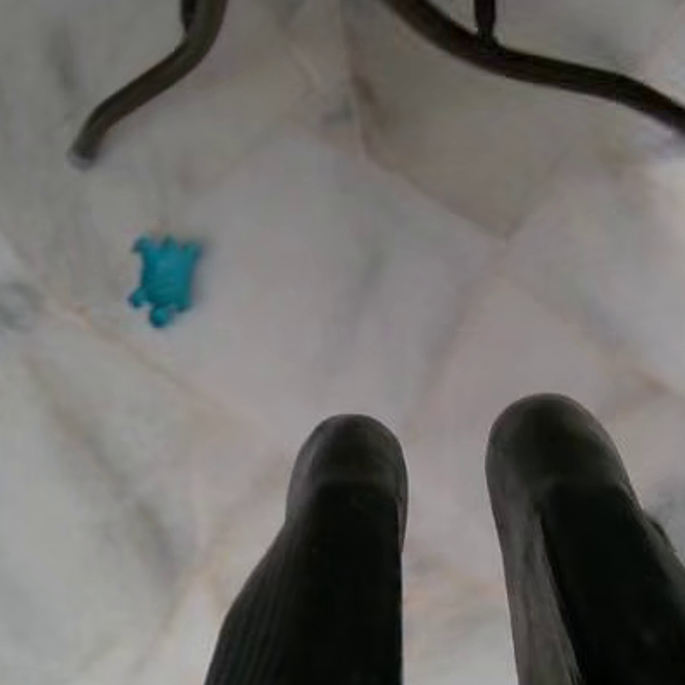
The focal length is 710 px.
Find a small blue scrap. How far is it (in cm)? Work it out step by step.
Position in the image: (171, 259)
Edge pixels: (151, 322), (170, 236)
Size in pixels = sqrt((170 - 151)^2 + (322 - 236)^2) = 88 px
Actual size ≈ 9.1 cm
Depth = focal length * actual size / size in pixels = 710 * 9.1 / 88 = 73.4 cm
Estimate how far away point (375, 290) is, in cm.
69.4
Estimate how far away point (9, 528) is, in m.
0.756
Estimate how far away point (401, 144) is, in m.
0.698
